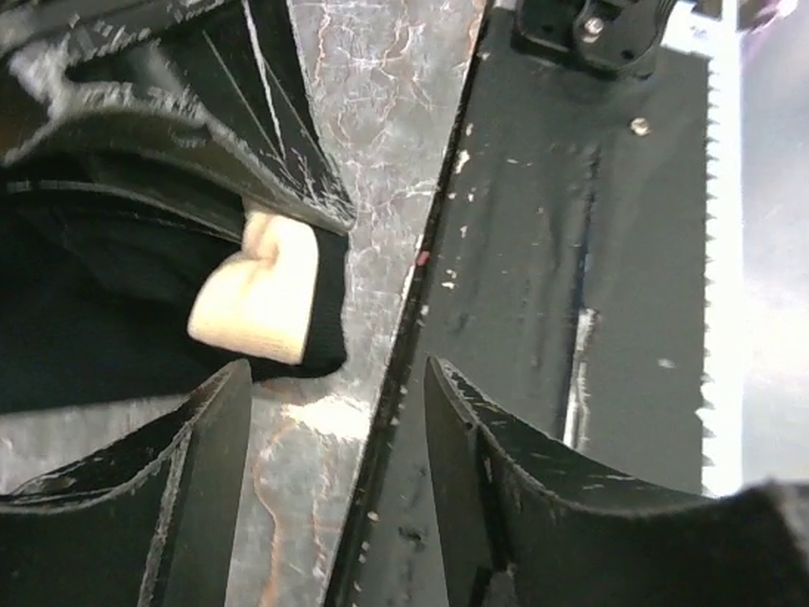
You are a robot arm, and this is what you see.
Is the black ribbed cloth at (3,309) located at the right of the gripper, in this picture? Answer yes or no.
No
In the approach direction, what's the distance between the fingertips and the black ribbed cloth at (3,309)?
Around 4 centimetres
